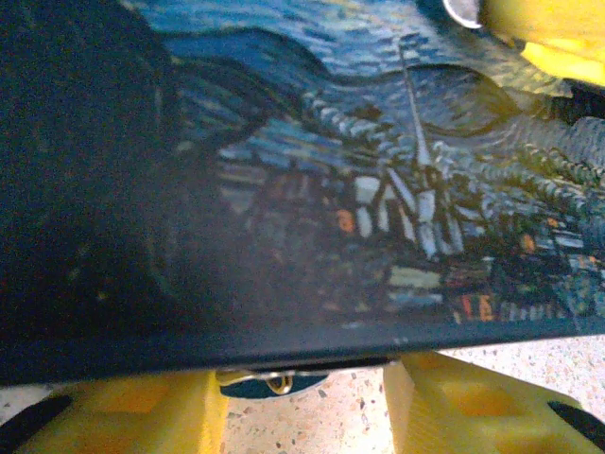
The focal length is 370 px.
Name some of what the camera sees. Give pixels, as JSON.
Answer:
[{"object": "padlock", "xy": [274, 382]}]

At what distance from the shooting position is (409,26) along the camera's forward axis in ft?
0.199

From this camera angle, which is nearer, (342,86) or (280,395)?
(342,86)

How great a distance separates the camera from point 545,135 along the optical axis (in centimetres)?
7.1

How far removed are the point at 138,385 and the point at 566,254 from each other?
0.266 feet

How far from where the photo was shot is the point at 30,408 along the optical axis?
0.197 feet

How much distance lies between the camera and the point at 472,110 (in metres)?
0.062

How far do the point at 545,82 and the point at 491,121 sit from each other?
26 millimetres

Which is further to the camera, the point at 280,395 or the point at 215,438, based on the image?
the point at 280,395

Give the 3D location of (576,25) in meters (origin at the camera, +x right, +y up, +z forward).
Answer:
(0.039, 0.029, 0.052)

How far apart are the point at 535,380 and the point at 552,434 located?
13.1 centimetres

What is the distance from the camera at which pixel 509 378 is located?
0.070m

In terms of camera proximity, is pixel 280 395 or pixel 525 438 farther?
pixel 280 395

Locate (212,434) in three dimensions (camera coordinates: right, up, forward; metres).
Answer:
(-0.019, -0.043, 0.076)

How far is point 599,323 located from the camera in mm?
60

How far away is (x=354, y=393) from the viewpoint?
4.68 inches

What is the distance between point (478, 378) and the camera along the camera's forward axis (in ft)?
0.230

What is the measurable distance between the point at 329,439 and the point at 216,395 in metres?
0.049
